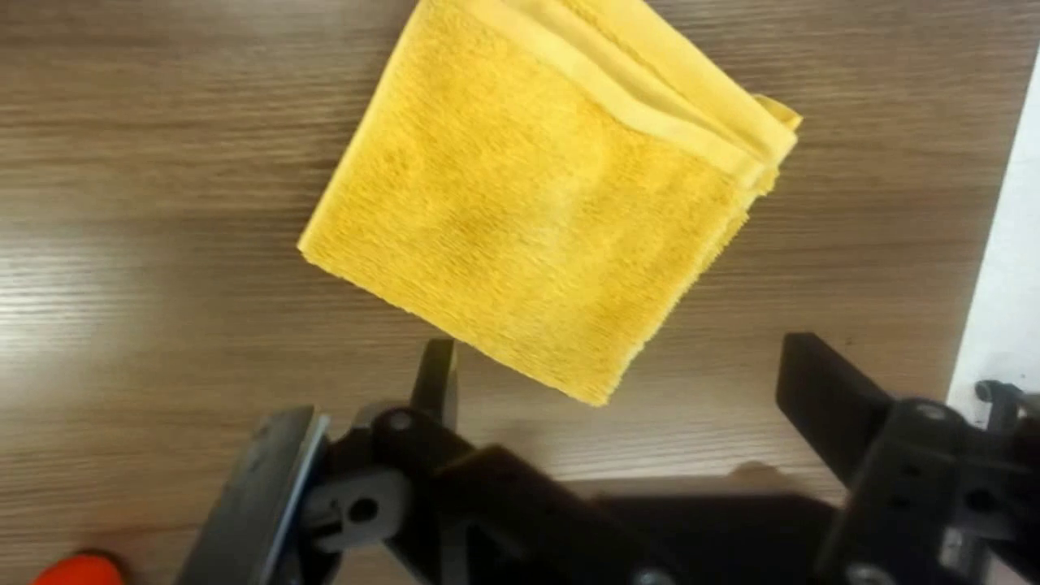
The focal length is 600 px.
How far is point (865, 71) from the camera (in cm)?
29.2
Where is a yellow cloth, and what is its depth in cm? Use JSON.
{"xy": [565, 155], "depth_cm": 29.1}
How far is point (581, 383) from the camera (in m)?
0.33
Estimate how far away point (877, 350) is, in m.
0.35
